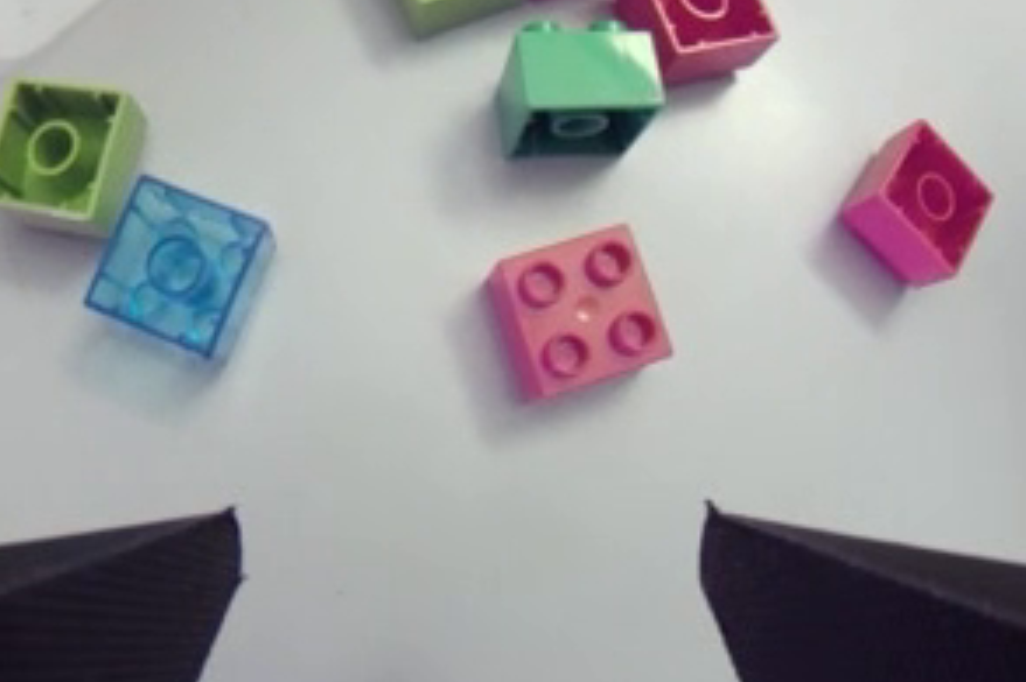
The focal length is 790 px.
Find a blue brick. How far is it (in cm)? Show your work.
Pixel: (194, 246)
Edges: (154, 333), (209, 200)
Size in pixels = √((209 − 154)² + (333 − 200)²) = 144 px
Physical size ≈ 3.1 cm
Depth = focal length × physical size ÷ size in pixels = 790 × 3.1 ÷ 144 = 17.0 cm
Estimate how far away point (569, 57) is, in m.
0.17
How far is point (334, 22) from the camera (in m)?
0.19
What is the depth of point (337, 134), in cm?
19.0
